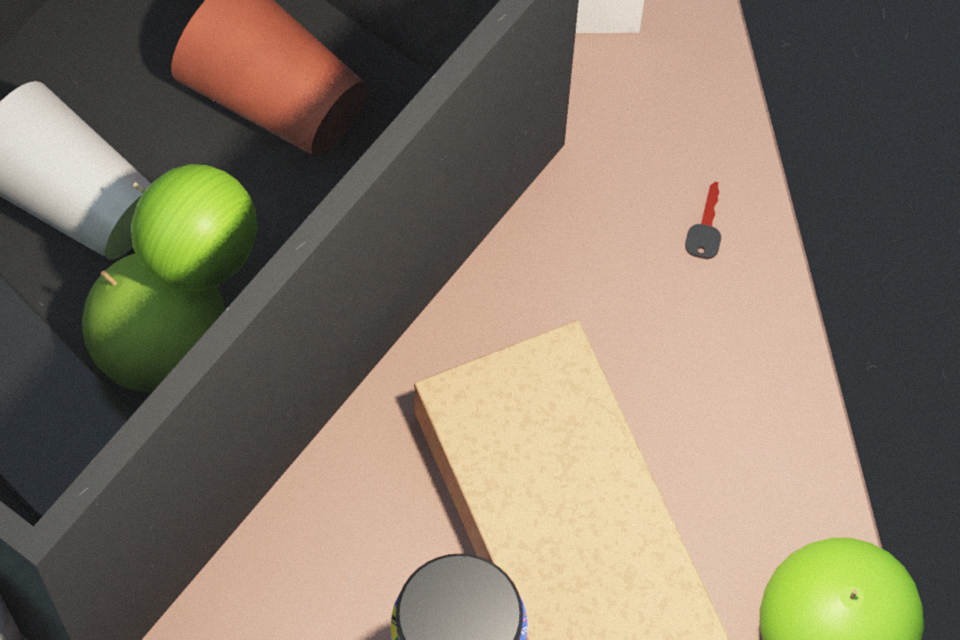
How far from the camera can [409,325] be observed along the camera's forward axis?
144.0cm

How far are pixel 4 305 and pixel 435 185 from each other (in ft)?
0.875

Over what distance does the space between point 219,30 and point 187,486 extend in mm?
284

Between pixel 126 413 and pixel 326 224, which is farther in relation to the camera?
pixel 126 413

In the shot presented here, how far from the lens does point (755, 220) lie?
1.469 m

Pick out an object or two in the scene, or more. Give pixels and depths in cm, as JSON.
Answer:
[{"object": "cup", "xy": [66, 171], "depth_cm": 140.6}]

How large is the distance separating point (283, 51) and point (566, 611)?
1.124ft

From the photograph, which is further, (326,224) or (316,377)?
(316,377)

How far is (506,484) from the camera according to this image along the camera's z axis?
1.358 m

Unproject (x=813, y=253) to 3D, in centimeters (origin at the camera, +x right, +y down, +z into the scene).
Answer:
(28.5, -5.7, 226.3)

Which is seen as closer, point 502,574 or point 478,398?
point 502,574

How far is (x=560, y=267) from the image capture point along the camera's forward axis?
57.34 inches

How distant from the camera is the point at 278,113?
1.432m

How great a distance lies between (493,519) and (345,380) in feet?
0.378

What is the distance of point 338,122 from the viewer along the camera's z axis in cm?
144.9

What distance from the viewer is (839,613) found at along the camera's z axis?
1305 millimetres

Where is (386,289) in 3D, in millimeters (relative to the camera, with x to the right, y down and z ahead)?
(-48, -16, 1359)

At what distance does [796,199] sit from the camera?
228.3cm
